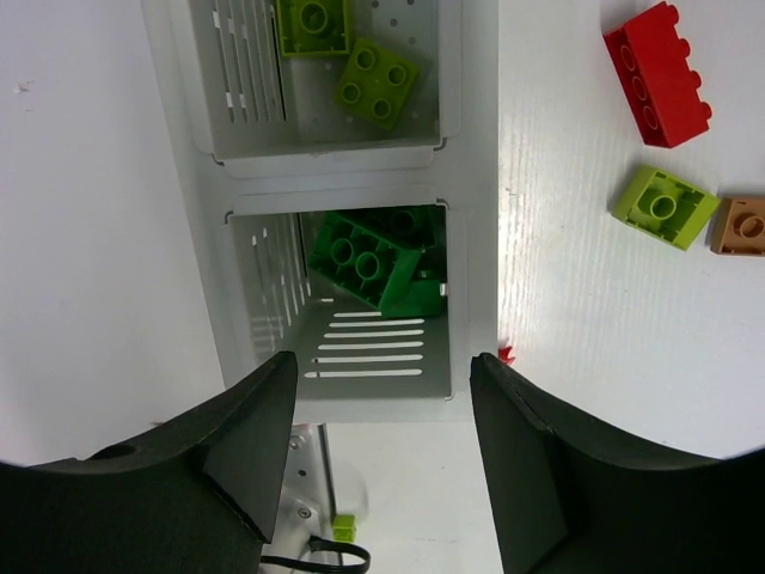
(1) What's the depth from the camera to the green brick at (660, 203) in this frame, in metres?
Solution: 0.253
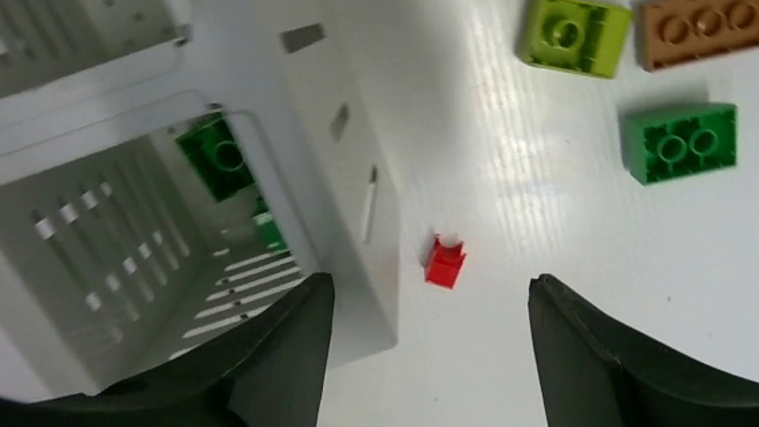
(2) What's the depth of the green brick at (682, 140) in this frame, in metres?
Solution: 0.257
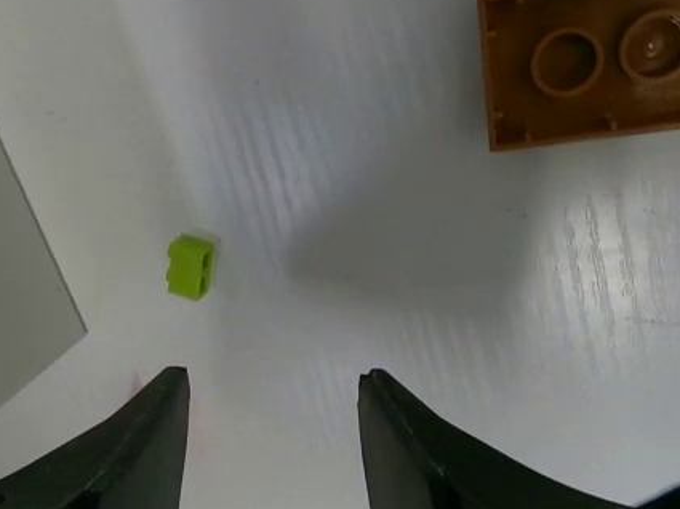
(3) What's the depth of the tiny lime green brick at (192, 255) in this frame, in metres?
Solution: 0.178
